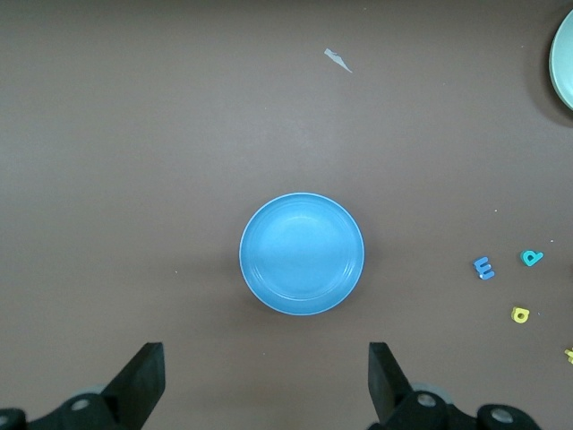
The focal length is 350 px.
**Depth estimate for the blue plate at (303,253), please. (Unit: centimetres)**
About 57.0 cm from the camera.

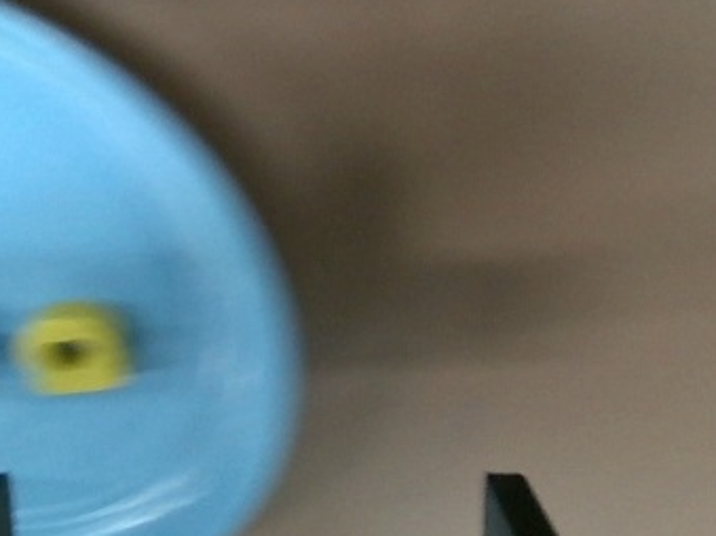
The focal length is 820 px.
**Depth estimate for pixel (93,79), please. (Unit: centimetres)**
About 16.2 cm from the camera.

